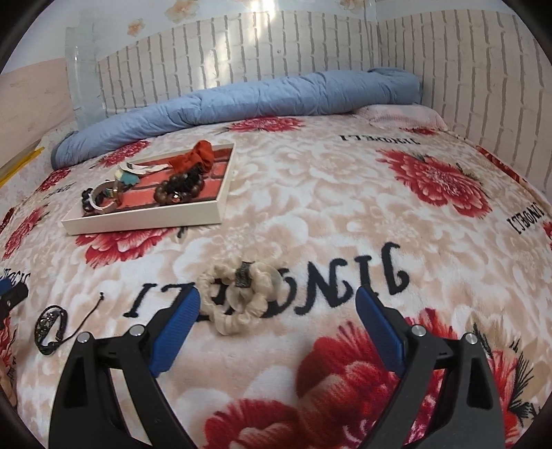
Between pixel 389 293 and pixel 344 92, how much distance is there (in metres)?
0.821

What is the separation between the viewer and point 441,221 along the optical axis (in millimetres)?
234

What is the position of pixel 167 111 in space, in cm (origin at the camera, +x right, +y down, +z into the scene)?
(-46.0, -48.5, 71.2)

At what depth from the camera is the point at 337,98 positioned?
71.7 centimetres

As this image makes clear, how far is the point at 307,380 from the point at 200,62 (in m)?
1.383

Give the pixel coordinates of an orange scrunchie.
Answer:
[193,161]

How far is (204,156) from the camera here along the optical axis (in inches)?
14.51

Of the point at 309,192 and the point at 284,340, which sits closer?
the point at 284,340

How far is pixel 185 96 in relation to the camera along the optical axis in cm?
77.6

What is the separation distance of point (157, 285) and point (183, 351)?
0.084m

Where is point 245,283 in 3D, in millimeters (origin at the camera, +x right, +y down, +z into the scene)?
(-27, 48, 176)

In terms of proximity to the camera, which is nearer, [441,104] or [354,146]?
[354,146]

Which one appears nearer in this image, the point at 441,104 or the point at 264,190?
the point at 264,190

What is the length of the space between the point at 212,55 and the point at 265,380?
1369 millimetres

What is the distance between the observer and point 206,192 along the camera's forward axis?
0.330 m

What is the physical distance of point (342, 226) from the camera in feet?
0.783

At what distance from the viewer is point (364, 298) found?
0.101 metres

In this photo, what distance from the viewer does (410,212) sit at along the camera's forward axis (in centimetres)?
25.4
